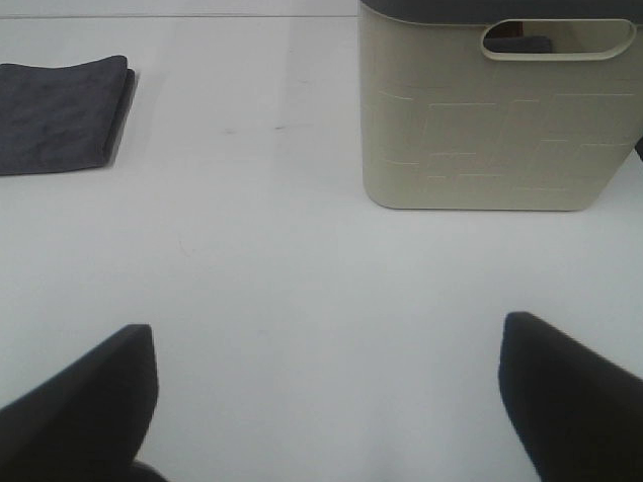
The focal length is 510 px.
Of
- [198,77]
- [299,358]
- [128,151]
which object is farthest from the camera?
[198,77]

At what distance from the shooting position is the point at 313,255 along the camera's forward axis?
1.440 ft

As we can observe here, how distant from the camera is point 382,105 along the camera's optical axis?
0.368 meters

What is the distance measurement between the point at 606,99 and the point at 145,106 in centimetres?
45.7

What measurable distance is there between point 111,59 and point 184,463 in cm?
46.1

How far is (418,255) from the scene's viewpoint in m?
0.437

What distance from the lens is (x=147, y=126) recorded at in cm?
55.0

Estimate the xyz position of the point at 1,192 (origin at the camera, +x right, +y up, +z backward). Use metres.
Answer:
(-0.305, 0.046, -0.487)

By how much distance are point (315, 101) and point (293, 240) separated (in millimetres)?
204

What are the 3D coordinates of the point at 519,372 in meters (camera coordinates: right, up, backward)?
(0.043, -0.028, -0.111)

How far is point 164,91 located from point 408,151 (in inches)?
13.10

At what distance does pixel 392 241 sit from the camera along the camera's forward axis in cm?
44.8

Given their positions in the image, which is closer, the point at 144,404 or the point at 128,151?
the point at 144,404

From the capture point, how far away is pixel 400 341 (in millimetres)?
388

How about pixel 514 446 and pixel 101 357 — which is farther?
pixel 514 446

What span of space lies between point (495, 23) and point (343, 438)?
281 mm

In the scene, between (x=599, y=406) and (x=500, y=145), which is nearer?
(x=599, y=406)

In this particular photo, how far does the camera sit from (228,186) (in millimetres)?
492

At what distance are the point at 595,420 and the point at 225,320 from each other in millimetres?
340

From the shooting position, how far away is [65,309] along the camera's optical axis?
40.8cm

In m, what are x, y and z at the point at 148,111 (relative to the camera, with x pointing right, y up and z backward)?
(-0.194, 0.145, -0.566)

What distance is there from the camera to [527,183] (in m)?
0.430

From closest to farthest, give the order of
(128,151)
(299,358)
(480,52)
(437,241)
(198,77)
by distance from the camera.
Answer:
(480,52)
(299,358)
(437,241)
(128,151)
(198,77)
